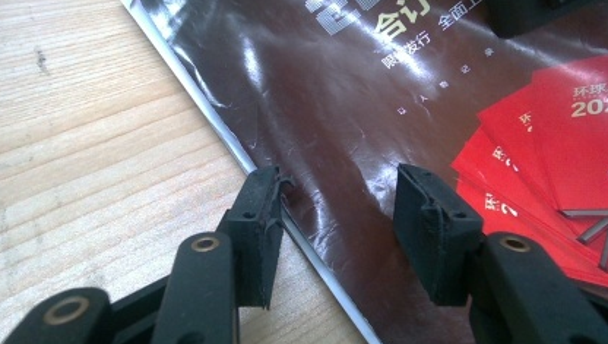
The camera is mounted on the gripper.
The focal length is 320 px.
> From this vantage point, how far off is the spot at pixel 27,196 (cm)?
10.9
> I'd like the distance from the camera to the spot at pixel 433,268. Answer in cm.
7.3
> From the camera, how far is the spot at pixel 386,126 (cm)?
11.9
